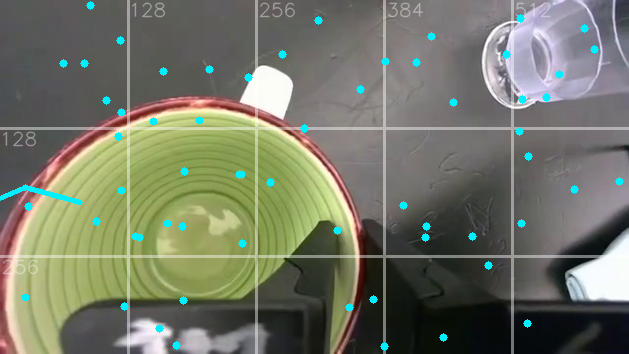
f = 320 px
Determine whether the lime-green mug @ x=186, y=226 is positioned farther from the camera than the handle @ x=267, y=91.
No.
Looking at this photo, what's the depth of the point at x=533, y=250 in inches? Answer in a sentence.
By my estimate, the point at x=533, y=250 is 10.4in from the camera.
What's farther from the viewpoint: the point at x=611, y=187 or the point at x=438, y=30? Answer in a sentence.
Of the point at x=611, y=187 and the point at x=438, y=30, the one farther from the camera is the point at x=611, y=187.
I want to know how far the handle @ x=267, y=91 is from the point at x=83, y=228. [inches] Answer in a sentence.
A string stretched from the handle @ x=267, y=91 to the point at x=83, y=228 would measure 4.9in.
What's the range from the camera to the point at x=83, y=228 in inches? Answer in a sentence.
In camera coordinates, the point at x=83, y=228 has a depth of 3.7in.
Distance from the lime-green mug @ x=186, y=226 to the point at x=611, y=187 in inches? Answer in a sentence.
Measured in 3D, the distance from the point at x=611, y=187 to the lime-green mug @ x=186, y=226 is 14.1in.
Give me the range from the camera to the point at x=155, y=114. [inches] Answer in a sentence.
The point at x=155, y=114 sits 3.5in from the camera.
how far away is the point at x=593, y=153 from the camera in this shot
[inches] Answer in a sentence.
From the viewpoint of this photo, the point at x=593, y=153 is 11.0in away.
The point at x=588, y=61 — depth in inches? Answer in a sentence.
From where the picture was taken, the point at x=588, y=61 is about 7.1in away.
